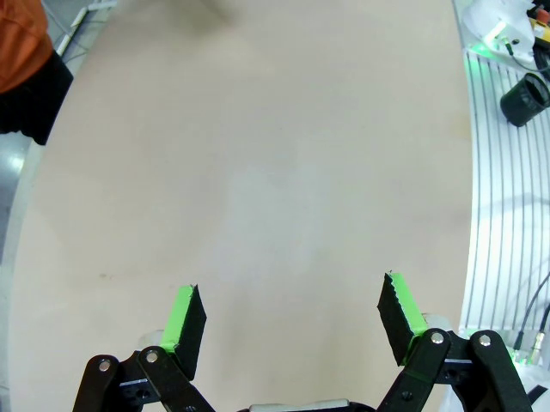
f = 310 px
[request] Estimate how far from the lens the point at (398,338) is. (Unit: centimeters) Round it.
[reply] 11 centimeters
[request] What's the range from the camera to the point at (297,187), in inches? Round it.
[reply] 14 inches
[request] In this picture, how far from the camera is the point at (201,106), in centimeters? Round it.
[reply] 38 centimeters
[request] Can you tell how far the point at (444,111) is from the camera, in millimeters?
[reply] 369 millimeters
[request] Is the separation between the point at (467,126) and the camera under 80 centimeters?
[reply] Yes
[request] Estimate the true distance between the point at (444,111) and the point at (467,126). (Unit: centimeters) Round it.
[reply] 4 centimeters
